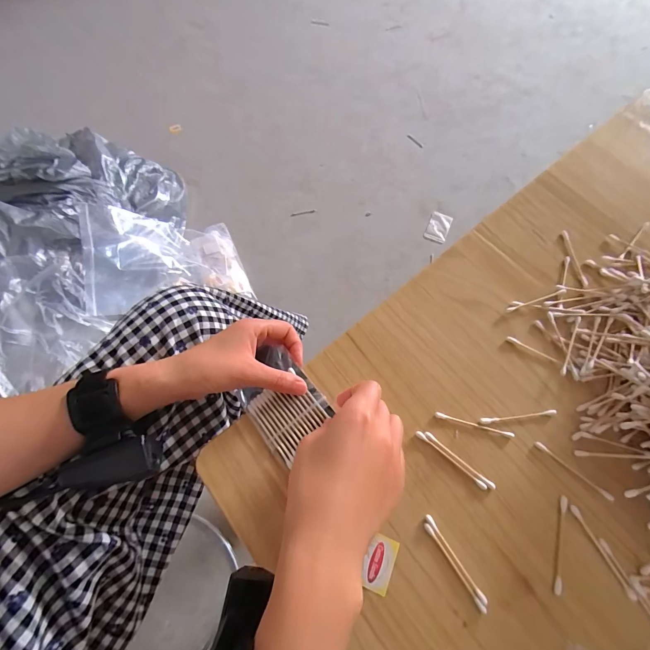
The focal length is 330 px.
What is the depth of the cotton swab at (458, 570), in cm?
26.2
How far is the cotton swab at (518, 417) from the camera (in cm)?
30.3
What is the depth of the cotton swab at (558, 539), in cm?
26.7
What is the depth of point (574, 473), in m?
0.284
